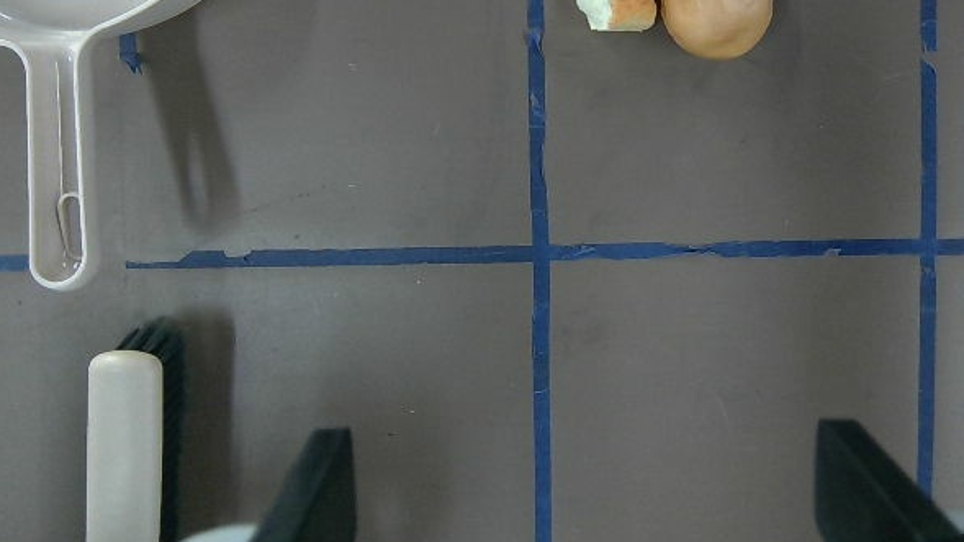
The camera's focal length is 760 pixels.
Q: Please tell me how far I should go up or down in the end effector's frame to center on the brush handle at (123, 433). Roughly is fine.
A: Go 0.11 m down.
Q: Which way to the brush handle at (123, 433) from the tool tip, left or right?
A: left
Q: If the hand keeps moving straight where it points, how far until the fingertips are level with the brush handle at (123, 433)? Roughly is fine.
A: 0.24 m or so.
